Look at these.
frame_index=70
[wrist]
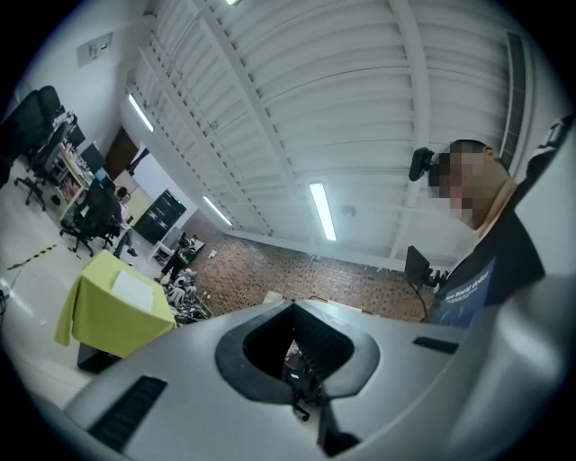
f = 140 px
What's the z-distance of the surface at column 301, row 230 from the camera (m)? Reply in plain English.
About 3.26 m from the camera.
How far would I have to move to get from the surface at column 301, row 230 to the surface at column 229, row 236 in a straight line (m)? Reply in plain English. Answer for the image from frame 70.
Roughly 2.90 m in a straight line.
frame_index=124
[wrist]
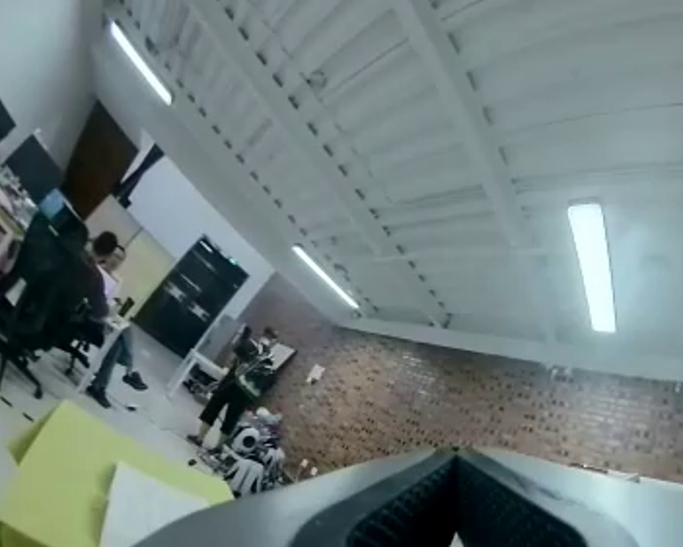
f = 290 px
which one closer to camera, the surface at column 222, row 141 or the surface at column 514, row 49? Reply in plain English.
I'd say the surface at column 514, row 49.
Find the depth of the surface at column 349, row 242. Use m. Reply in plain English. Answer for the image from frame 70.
Roughly 2.79 m from the viewpoint.
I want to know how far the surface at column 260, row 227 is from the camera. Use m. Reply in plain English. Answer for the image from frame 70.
The depth is 3.81 m.
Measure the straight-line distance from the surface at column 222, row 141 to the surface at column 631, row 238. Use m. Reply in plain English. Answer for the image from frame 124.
About 4.35 m.
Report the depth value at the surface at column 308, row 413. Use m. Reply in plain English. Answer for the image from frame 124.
It's about 4.17 m away.
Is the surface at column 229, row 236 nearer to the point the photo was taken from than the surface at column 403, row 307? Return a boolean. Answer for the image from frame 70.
False
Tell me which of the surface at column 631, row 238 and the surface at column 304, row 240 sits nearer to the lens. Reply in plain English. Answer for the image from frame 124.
The surface at column 631, row 238.
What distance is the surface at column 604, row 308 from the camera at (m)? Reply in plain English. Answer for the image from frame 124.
Approximately 1.38 m.
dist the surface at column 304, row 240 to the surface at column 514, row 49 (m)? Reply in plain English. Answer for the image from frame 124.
It's about 3.51 m.
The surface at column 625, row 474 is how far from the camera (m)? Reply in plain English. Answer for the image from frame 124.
I'd estimate 1.14 m.
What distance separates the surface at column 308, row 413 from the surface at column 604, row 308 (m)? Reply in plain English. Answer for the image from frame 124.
They're about 4.00 m apart.
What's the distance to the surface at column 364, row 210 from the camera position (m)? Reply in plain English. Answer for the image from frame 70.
It's roughly 2.01 m from the lens.
